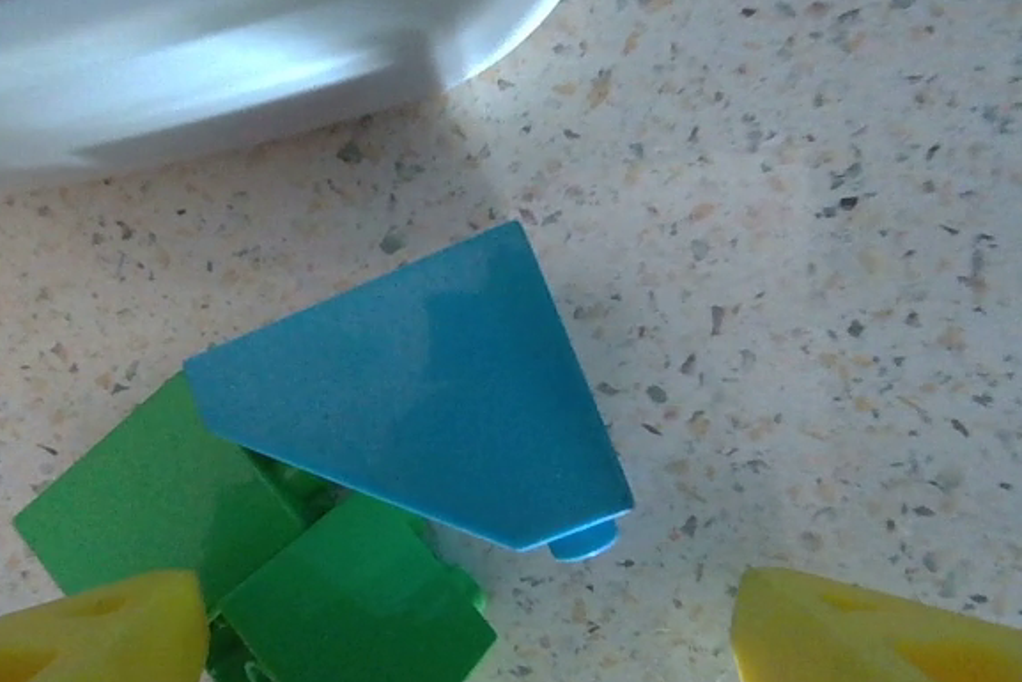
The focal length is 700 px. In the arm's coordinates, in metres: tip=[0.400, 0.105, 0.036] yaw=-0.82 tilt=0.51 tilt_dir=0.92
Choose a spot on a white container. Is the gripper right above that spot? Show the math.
White container: at (271, 29)
Going straight down, the gripper lands at: (474, 580)
Error right in the image ≈ -0.015 m
Error up in the image ≈ 0.063 m
Image right, in the arm's axes = (cos(yaw), sin(yaw)) = (cos(-0.82), sin(-0.82)) = (0.682, -0.731)
Image up, in the arm's axes = (-sin(yaw), cos(yaw)) = (0.731, 0.682)
Move = error right × image right + error up × image up = -0.015 × (0.682, -0.731) + 0.063 × (0.731, 0.682) = (0.036, 0.054) m
Goal = tip + move = (0.400, 0.105) + (0.036, 0.054) = (0.436, 0.159) m
Distance to move = √(0.036² + 0.054²) = 0.065 m
Lined up (within 0.02 m)? 0.065 ≥ 0.02, so no
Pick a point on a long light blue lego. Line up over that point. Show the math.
Long light blue lego: at (429, 392)
Going straight down, the gripper lands at: (474, 580)
Error right in the image ≈ -0.004 m
Error up in the image ≈ 0.028 m
Image right, in the arm's axes = (cos(yaw), sin(yaw)) = (cos(-0.82), sin(-0.82)) = (0.682, -0.731)
Image up, in the arm's axes = (-sin(yaw), cos(yaw)) = (0.731, 0.682)
Move = error right × image right + error up × image up = -0.004 × (0.682, -0.731) + 0.028 × (0.731, 0.682) = (0.018, 0.022) m
Goal = tip + move = (0.400, 0.105) + (0.018, 0.022) = (0.418, 0.127) m
Distance to move = √(0.018² + 0.022²) = 0.028 m
Lined up before the move (within 0.02 m)? 0.028 ≥ 0.02, so no
